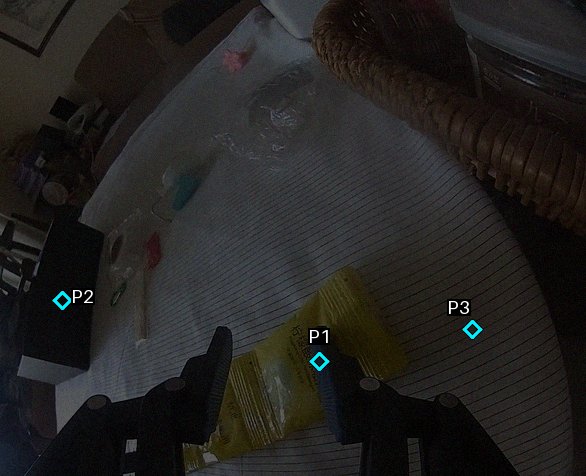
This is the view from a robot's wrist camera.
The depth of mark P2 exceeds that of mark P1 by 21.4 centimeters.
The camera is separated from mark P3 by 9.6 centimeters.
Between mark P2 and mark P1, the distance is 44.1 centimeters.
